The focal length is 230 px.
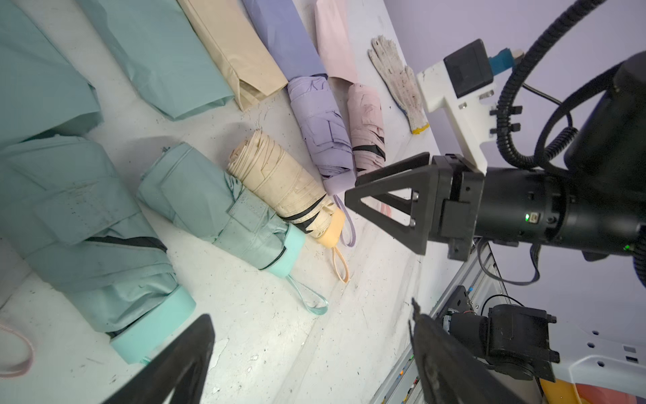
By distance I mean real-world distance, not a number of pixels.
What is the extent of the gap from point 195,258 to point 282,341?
0.410ft

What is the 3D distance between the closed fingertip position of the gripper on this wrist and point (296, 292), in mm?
185

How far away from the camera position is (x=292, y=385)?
24.5 cm

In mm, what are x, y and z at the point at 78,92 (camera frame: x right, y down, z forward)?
(-189, -79, 179)

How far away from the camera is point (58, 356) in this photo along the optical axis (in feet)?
0.517

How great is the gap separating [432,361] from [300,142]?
0.285 meters

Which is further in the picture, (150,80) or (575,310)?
(575,310)

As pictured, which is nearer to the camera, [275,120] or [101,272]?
[101,272]

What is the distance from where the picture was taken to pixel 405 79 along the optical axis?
540mm

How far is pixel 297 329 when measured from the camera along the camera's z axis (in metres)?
0.262

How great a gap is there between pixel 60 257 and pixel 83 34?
0.195 m

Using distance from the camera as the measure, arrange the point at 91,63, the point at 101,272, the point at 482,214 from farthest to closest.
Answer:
1. the point at 91,63
2. the point at 482,214
3. the point at 101,272

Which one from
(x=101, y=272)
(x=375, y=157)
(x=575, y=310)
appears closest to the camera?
(x=101, y=272)

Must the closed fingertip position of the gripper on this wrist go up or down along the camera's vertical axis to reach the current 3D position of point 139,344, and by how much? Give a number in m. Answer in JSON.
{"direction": "down", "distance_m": 0.047}

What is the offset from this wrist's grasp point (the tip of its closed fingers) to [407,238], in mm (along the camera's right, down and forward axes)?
(77, -19, 100)

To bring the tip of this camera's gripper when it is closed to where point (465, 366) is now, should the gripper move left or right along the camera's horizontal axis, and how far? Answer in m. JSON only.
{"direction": "right", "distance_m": 0.043}

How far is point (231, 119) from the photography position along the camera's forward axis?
27.2 centimetres

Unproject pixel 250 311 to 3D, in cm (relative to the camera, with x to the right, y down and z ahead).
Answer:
(-7.1, 10.9, 23.7)

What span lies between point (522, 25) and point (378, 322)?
614 millimetres

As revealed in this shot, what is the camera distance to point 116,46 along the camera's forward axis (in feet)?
0.687

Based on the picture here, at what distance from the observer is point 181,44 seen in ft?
0.753

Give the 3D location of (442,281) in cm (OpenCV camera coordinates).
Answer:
(25.2, 15.7, 45.8)

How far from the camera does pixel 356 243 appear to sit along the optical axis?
0.344 meters

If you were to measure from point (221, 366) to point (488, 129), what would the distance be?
0.985ft

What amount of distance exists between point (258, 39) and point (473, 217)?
0.998ft

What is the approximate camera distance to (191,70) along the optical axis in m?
0.232

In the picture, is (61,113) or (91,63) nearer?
(61,113)
